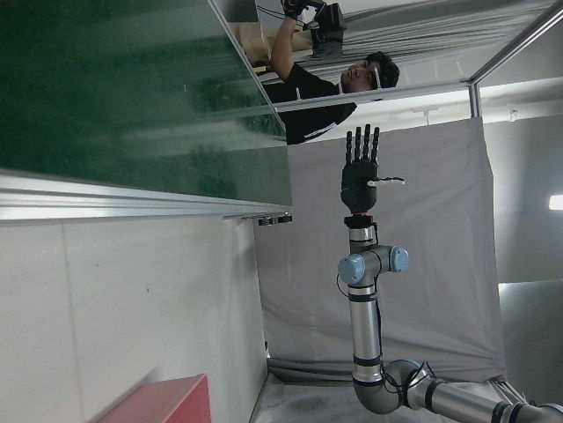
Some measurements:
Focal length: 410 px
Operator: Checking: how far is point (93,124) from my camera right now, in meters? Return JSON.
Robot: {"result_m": 0.226}
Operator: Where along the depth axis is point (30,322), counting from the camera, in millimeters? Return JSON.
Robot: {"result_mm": 437}
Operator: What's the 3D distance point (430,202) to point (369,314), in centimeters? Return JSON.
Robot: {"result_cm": 64.8}
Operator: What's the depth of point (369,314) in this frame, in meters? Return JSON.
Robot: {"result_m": 1.147}
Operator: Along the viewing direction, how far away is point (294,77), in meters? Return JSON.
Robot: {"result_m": 1.885}
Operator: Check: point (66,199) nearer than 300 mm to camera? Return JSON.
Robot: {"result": true}
